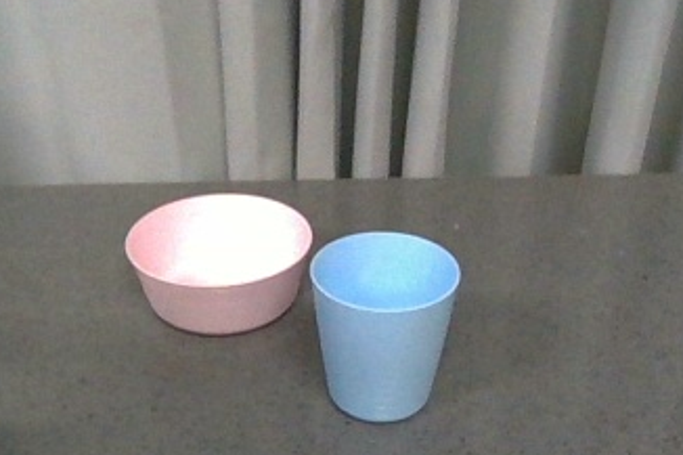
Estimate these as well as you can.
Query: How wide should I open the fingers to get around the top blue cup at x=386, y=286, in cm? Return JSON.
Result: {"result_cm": 6.5}
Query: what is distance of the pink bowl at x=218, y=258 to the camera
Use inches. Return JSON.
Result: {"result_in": 23.4}
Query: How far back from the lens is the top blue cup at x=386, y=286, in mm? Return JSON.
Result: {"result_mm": 468}
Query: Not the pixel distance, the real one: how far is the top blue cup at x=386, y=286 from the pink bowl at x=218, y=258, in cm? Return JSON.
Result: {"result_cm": 16.6}
